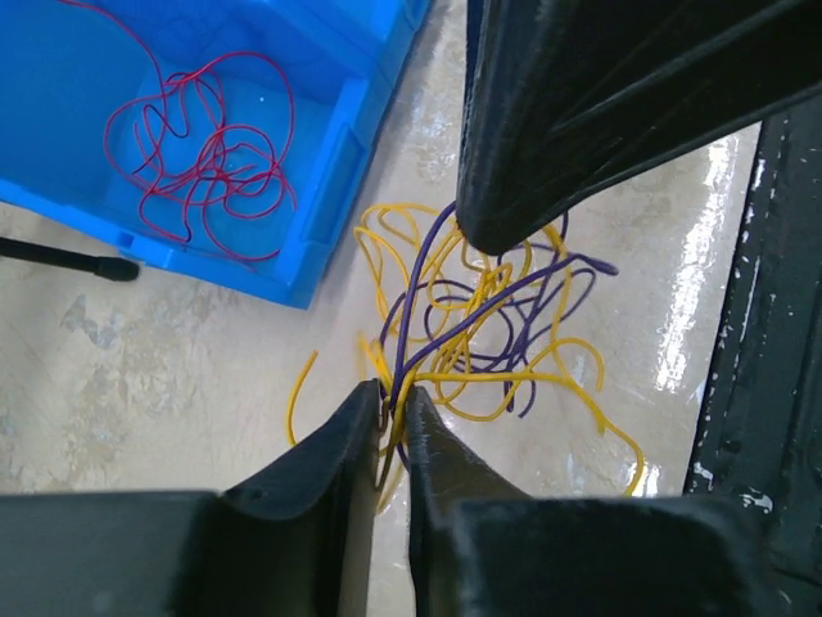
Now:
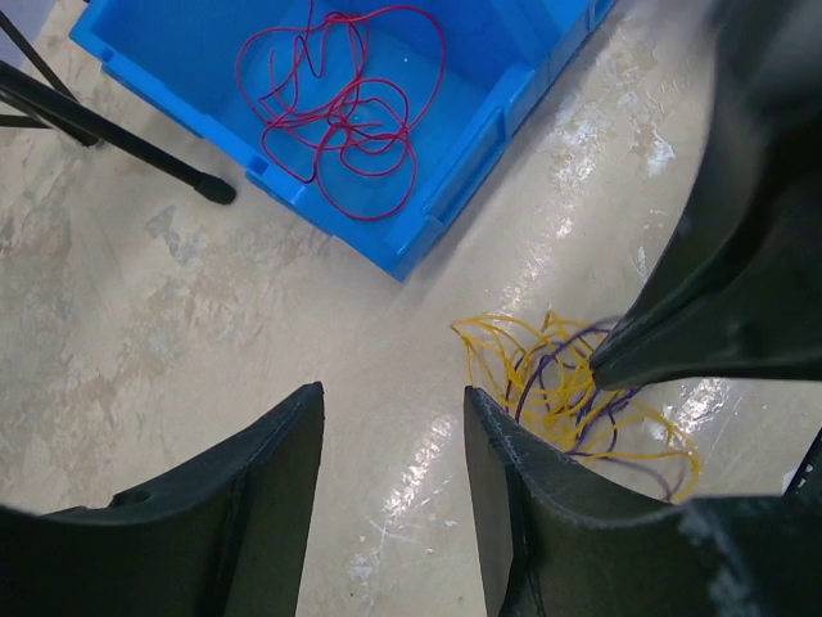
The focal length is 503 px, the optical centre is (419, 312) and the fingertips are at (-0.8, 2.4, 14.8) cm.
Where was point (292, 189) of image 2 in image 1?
[161, 256]
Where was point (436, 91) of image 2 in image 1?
[293, 122]
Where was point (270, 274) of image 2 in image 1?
[190, 334]
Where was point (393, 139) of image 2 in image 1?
[268, 177]
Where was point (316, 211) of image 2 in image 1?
[196, 268]
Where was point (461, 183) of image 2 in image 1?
[335, 202]
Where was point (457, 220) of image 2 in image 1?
[345, 236]
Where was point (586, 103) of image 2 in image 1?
[434, 95]
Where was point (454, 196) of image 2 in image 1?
[331, 216]
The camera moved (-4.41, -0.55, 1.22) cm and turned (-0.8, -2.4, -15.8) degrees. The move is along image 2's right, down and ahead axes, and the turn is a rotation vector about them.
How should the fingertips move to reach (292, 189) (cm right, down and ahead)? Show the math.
In image 1: (161, 256)
Lens distortion: small
Without the rotation = (161, 256) rotated by (0.8, 2.4, 15.8) degrees = (212, 186)
Disparity in x = 212 - 292 = -80 px
Pixels from centre = 212 - 419 = -207 px
Depth = (focal length * move right - pixels from centre * move ahead) / disparity = (503 * (-4.41) - (-207) * 1.22) / (-80) = (-2218.23 - (-252.54)) / (-80) = -1965.69 / (-80) = 24.6 cm
Right of the camera = (x - centre x) * depth / focal length = (292 - 419) * 24.6 / 503 = -6.2 cm
Down from the camera = (y - centre y) * depth / focal length = (189 - 312) * 24.6 / 503 = -6.0 cm
From the fingertips = (right, down, depth) - fingertips = (-6.2, -6.0, 24.6) - (-0.8, 2.4, 14.8) = (-5.4, -8.4, 9.8) cm
If I closed now, would that point be between the fingertips? no
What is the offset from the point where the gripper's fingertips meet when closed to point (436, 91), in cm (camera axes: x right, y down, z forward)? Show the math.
In image 1: (293, 122)
Lens distortion: small
Without the rotation = (293, 122) rotated by (0.8, 2.4, 15.8) degrees = (371, 91)
Disparity in x = 371 - 436 = -65 px
Pixels from centre = 371 - 419 = -48 px
Depth = (focal length * move right - pixels from centre * move ahead) / disparity = (503 * (-4.41) - (-48) * 1.22) / (-65) = (-2218.23 - (-58.56)) / (-65) = -2159.67 / (-65) = 33.2 cm
Right of the camera = (x - centre x) * depth / focal length = (436 - 419) * 33.2 / 503 = 1.1 cm
Down from the camera = (y - centre y) * depth / focal length = (91 - 312) * 33.2 / 503 = -14.6 cm
From the fingertips = (right, down, depth) - fingertips = (1.1, -14.6, 33.2) - (-0.8, 2.4, 14.8) = (1.9, -17.0, 18.4) cm
If I closed now, would that point be between the fingertips? no
